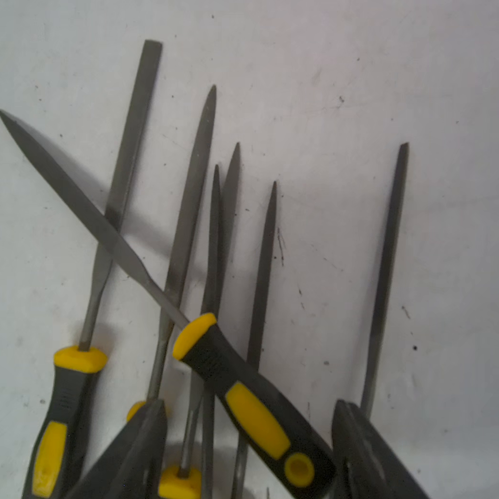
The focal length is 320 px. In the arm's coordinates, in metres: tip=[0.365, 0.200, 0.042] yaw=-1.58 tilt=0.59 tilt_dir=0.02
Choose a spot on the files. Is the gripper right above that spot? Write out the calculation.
Files: pixel (263, 268)
Spot straight below the gripper: (251, 420)
Error right in the image ≈ 0.005 m
Error up in the image ≈ 0.043 m
Image right, in the arm's axes = (cos(yaw), sin(yaw)) = (cos(-1.58), sin(-1.58)) = (-0.009, -1.000)
Image up, in the arm's axes = (-sin(yaw), cos(yaw)) = (1.000, -0.009)
Move = error right * image right + error up * image up = 0.005 * (-0.009, -1.000) + 0.043 * (1.000, -0.009) = (0.043, -0.005) m
Target = tip + move = (0.365, 0.200) + (0.043, -0.005) = (0.408, 0.195) m
Distance to move = sqrt(0.043^2 + (-0.005)^2) = 0.043 m
Lined up (within 0.02 m)? 0.043 >= 0.02, so no
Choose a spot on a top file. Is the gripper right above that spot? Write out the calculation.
Top file: pixel (226, 373)
Spot straight below the gripper: (251, 420)
Error right in the image ≈ -0.007 m
Error up in the image ≈ 0.013 m
Image right, in the arm's axes = (cos(yaw), sin(yaw)) = (cos(-1.58), sin(-1.58)) = (-0.009, -1.000)
Image up, in the arm's axes = (-sin(yaw), cos(yaw)) = (1.000, -0.009)
Move = error right * image right + error up * image up = -0.007 * (-0.009, -1.000) + 0.013 * (1.000, -0.009) = (0.013, 0.007) m
Target = tip + move = (0.365, 0.200) + (0.013, 0.007) = (0.378, 0.207) m
Distance to move = sqrt(0.013^2 + 0.007^2) = 0.015 m
Lined up (within 0.02 m)? 0.015 < 0.02, so yes
